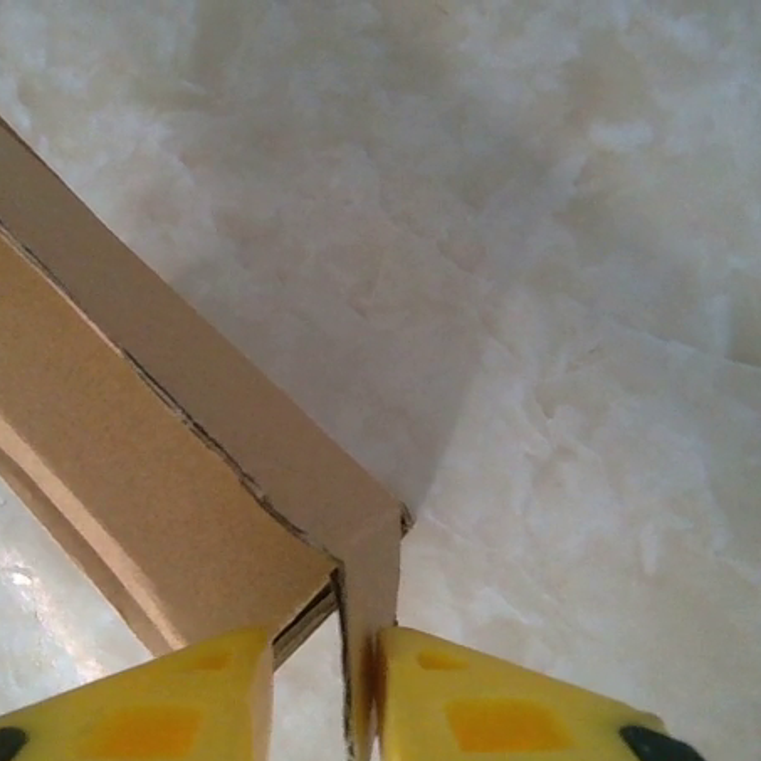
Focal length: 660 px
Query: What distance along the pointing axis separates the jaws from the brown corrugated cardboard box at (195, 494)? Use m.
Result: 0.030 m.
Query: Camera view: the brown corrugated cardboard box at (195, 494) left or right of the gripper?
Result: Left.
